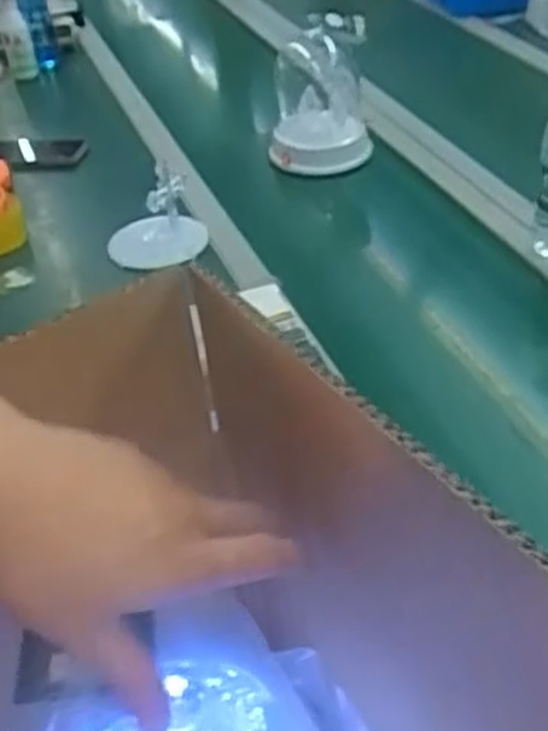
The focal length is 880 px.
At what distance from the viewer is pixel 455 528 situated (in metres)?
0.495

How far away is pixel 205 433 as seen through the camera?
0.463m

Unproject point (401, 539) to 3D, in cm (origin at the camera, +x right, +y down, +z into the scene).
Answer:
(7.3, 10.0, 50.1)

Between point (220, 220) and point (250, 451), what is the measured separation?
73.2 cm

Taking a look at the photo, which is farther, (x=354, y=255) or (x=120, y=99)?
(x=120, y=99)

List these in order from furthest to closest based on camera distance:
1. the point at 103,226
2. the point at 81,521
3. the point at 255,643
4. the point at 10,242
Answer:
the point at 103,226, the point at 10,242, the point at 255,643, the point at 81,521

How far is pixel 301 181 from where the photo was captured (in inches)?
54.39

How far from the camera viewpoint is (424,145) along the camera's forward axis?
1437 mm

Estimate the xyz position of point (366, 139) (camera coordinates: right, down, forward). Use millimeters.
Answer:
(141, -344, 1342)

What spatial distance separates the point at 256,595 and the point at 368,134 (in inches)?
38.63

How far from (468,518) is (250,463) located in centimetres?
12.8

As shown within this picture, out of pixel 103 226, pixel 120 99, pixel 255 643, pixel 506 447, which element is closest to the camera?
pixel 255 643

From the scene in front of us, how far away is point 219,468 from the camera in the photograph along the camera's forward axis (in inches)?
18.86

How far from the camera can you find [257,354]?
43.1cm

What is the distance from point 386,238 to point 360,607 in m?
0.998

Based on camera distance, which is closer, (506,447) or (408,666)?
(408,666)

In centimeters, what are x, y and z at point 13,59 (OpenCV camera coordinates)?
(-48.8, -57.4, 168.0)

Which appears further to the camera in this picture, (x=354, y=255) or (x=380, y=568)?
(x=354, y=255)

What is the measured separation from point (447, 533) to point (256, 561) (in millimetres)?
161

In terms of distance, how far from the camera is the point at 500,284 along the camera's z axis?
3.976ft

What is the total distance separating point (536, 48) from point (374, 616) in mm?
1735

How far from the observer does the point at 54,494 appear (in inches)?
12.52

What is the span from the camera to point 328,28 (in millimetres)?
1298
